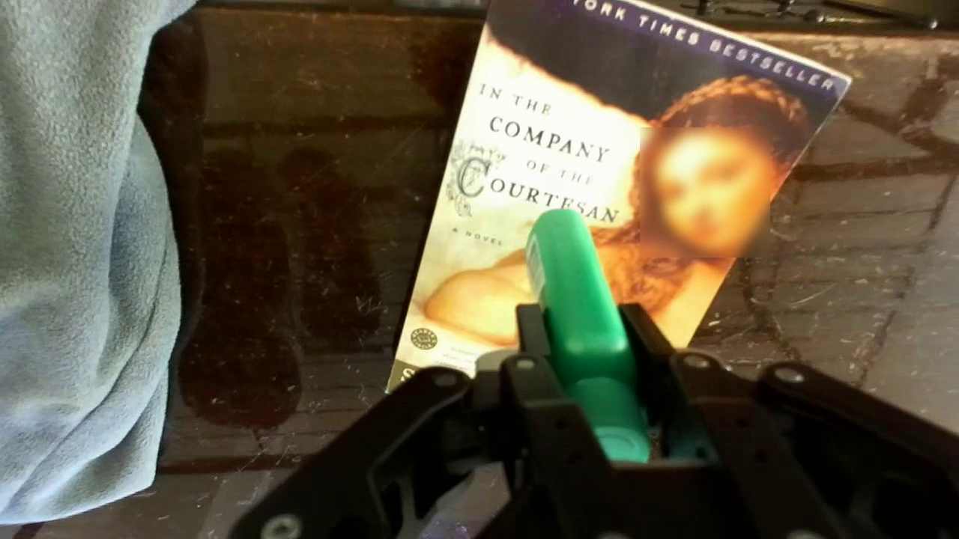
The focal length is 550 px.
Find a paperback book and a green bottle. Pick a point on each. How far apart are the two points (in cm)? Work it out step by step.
Paperback book: pixel (554, 150), depth ≈ 20.9 cm
Green bottle: pixel (573, 269), depth ≈ 16.4 cm
Offset in the image plane ≈ 4.6 cm
Depth offset = 20.9 - 16.4 = 4.5 cm
Distance = √(offset in the image plane² + depth offset²) = √(4.6² + 4.5²) = 6.4 cm
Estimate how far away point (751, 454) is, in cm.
9.0
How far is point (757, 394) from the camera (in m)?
0.12
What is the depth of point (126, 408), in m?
0.28
